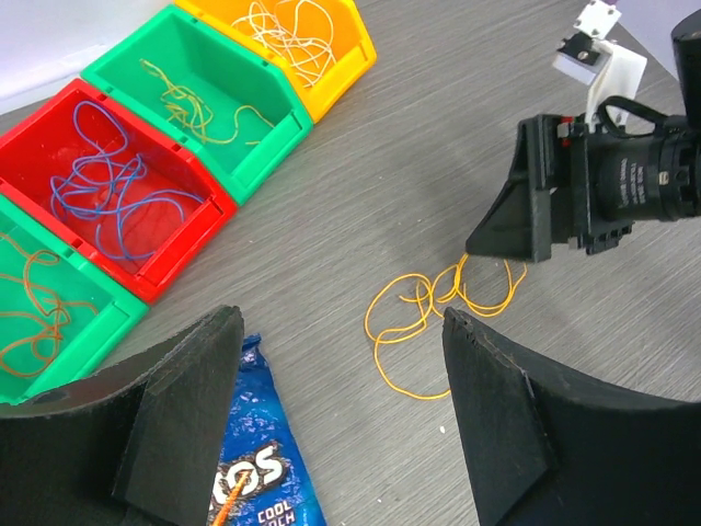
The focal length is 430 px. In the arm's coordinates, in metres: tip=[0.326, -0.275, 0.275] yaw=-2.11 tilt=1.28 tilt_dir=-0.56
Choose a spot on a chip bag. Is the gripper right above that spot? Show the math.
Chip bag: at (276, 495)
Where the gripper would land: (326, 398)
Offset right in the image ≈ -0.038 m
Offset up in the image ≈ -0.075 m
Image right, in the arm's axes = (cos(yaw), sin(yaw)) = (cos(-2.11), sin(-2.11)) = (-0.513, -0.858)
Image up, in the arm's axes = (-sin(yaw), cos(yaw)) = (0.858, -0.513)
Move = offset right × image right + offset up × image up = -0.038 × (-0.513, -0.858) + (-0.075) × (0.858, -0.513) = (-0.045, 0.071) m
Goal = tip + move = (0.326, -0.275) + (-0.045, 0.071) = (0.281, -0.204) m
Length of the move = √((-0.045)² + 0.071²) = 0.084 m
Lined up (within 0.02 m)? 0.084 ≥ 0.02, so no
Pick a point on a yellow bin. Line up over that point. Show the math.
Yellow bin: at (318, 41)
Where the gripper would land: (326, 398)
Offset right in the image ≈ -0.015 m
Offset up in the image ≈ 0.392 m
Image right, in the arm's axes = (cos(yaw), sin(yaw)) = (cos(-2.11), sin(-2.11)) = (-0.513, -0.858)
Image up, in the arm's axes = (-sin(yaw), cos(yaw)) = (0.858, -0.513)
Move = offset right × image right + offset up × image up = -0.015 × (-0.513, -0.858) + 0.392 × (0.858, -0.513) = (0.344, -0.188) m
Goal = tip + move = (0.326, -0.275) + (0.344, -0.188) = (0.670, -0.463) m
Length of the move = √(0.344² + (-0.188)²) = 0.392 m
Lined up already (within 0.02 m)? 0.392 ≥ 0.02, so no
